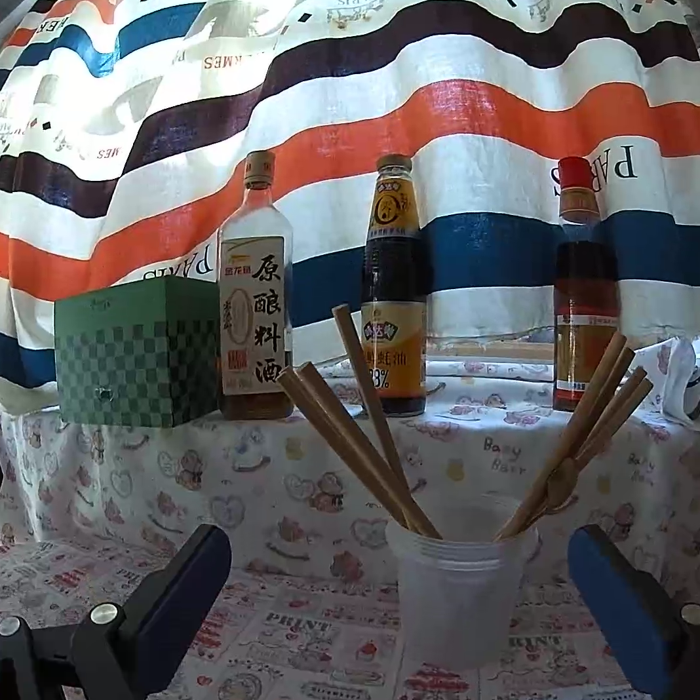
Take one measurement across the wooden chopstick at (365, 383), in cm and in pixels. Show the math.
Real span ≈ 10.3 cm
Opposite edges: (338, 305), (399, 480)
Span in the image = √((399 − 338)² + (480 − 305)²) = 185 px
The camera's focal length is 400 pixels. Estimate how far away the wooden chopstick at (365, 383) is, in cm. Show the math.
Distance = focal length × real span / span in the image = 400 × 10.3 / 185 = 22.3 cm
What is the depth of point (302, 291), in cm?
38.2
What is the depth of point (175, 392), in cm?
31.2
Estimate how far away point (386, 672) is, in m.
0.228
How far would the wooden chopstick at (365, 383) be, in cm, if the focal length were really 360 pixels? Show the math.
Distance = focal length × real span / span in the image = 360 × 10.3 / 185 = 20.0 cm
